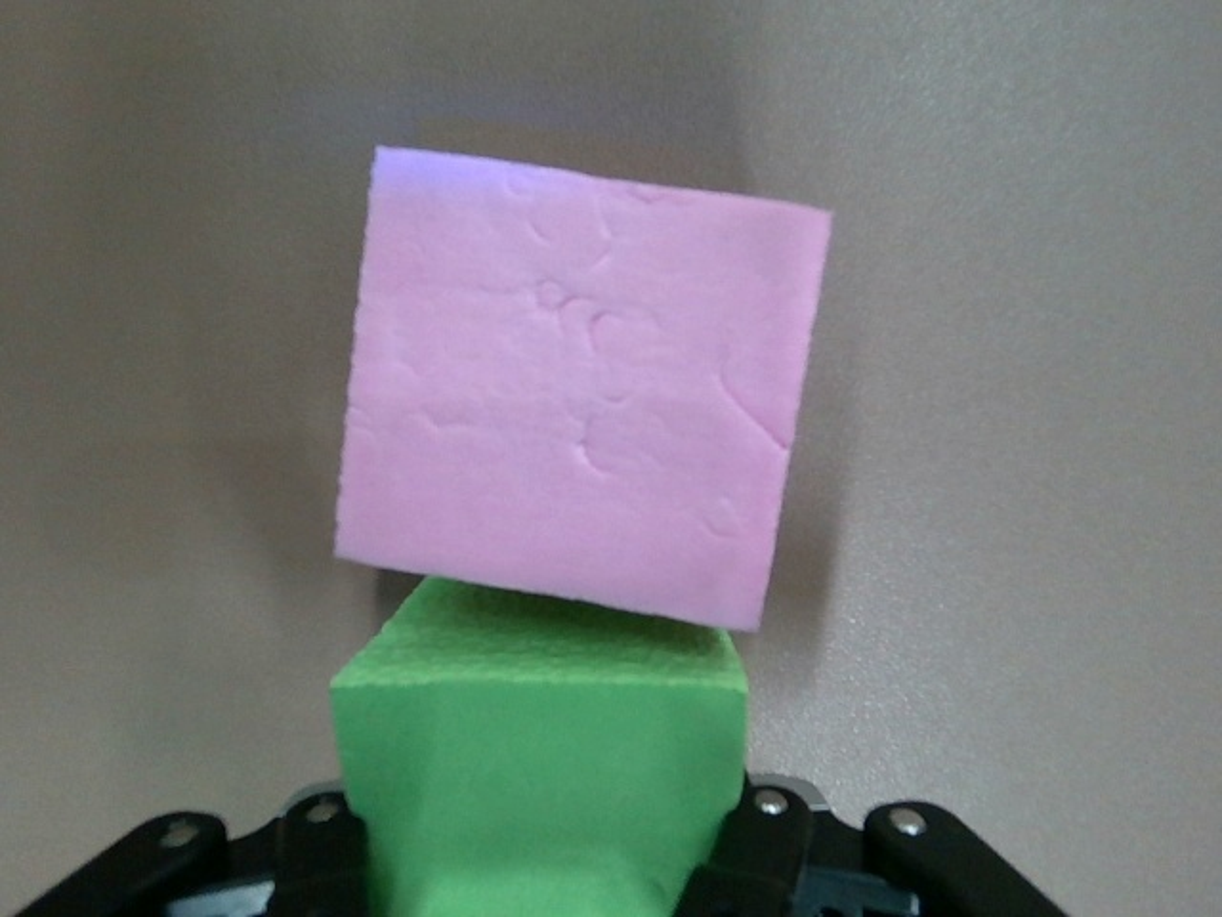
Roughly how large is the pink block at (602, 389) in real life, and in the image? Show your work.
Real size ~ 6.2 cm
Opposite edges: (354, 348), (795, 422)
Size in pixels = sqrt((795 - 354)**2 + (422 - 348)**2) = 447 px
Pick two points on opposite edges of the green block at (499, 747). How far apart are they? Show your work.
Real size ~ 5.7 cm
Opposite edges: (338, 747), (743, 747)
Size in pixels = 743 - 338 = 405 px
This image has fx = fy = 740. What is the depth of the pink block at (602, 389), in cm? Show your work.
Distance = focal length * real size / size in pixels = 740 * 6.2 / 447 = 10.3 cm
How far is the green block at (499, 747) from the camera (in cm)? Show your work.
Distance = focal length * real size / size in pixels = 740 * 5.7 / 405 = 10.4 cm
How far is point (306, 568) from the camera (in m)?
0.17
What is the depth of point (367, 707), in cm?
10.2
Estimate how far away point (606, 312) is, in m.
0.10
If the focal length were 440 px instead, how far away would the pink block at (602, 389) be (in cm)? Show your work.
Distance = focal length * real size / size in pixels = 440 * 6.2 / 447 = 6.1 cm
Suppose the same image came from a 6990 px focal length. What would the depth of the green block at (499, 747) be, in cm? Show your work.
Distance = focal length * real size / size in pixels = 6990 * 5.7 / 405 = 98.4 cm
